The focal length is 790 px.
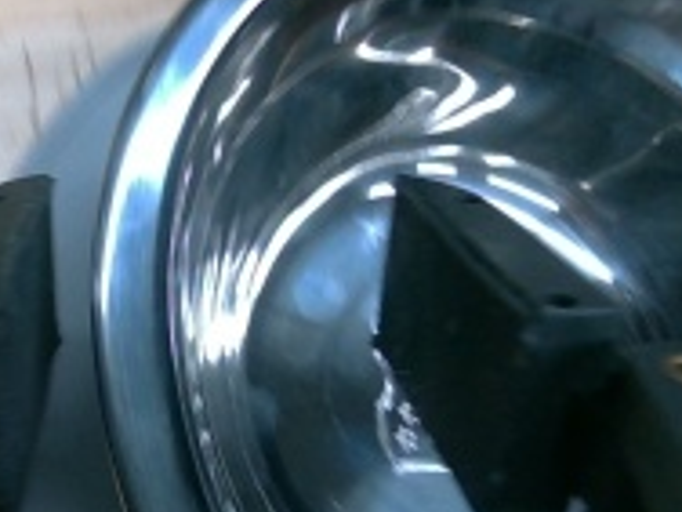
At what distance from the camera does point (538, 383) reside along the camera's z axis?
0.083 m

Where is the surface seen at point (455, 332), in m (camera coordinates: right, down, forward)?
(0.013, 0.009, 0.095)

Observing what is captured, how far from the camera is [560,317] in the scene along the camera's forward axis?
0.082m

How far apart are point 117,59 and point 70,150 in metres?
0.022

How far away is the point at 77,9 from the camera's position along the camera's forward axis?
0.477 feet

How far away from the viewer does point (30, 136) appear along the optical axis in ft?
0.437

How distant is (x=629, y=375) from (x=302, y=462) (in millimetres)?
55

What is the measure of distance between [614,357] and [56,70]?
10.6cm

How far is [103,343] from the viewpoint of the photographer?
3.30 inches

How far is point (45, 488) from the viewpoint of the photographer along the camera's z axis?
115 millimetres

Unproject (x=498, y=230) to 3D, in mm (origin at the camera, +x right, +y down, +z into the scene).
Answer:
(18, -3, 98)

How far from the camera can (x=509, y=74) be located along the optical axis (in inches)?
5.95

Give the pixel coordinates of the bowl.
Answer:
(331,321)

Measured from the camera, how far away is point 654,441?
0.241 ft
